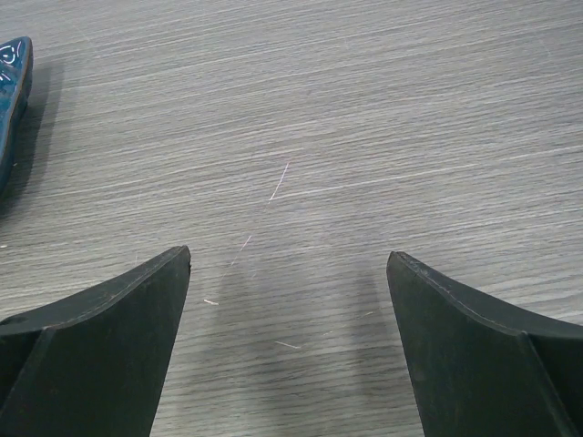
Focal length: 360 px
> Does the camera see the point at 372,214 from a shorter distance than the point at 440,86?
Yes
> How far from the camera would you say the point at 322,123 is? Tell me briefly.
About 0.233 m from the camera.
> depth of the point at 399,245
Tell me briefly.
0.192 m from the camera.
> Is the point at 496,304 set back farther from the camera than the point at 534,422?
Yes
> How far off is the point at 538,219 from whoever took this picture? Tell me briefly.
0.189 m from the camera.
> what's the real distance the point at 322,123 to the point at 399,245
Tell me briefly.
Roughly 0.095 m in a straight line.
